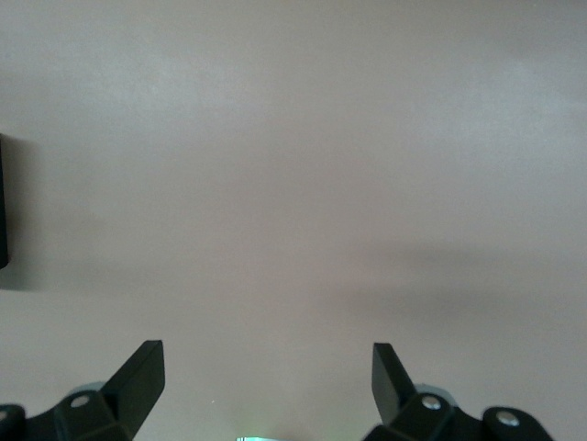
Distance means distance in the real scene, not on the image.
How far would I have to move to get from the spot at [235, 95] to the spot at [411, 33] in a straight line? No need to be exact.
27 centimetres
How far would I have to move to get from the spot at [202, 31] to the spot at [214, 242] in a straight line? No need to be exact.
32 centimetres
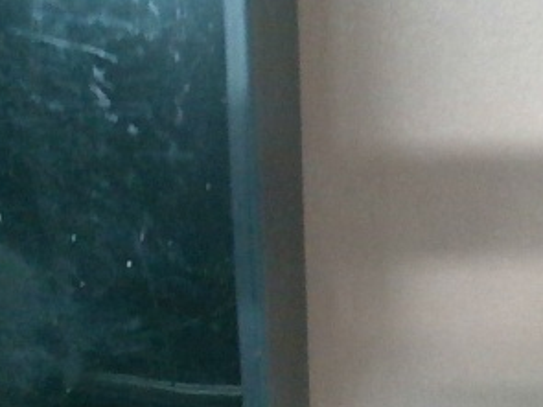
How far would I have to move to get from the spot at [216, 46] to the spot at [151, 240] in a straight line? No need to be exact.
6 centimetres
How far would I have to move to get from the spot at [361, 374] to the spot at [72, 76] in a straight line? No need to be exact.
12 centimetres
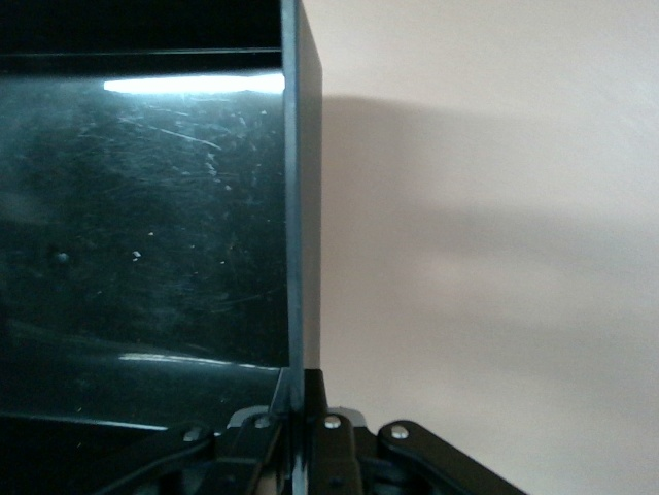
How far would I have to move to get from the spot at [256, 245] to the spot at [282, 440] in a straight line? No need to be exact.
12 centimetres
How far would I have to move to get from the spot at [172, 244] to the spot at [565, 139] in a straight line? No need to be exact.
25 centimetres
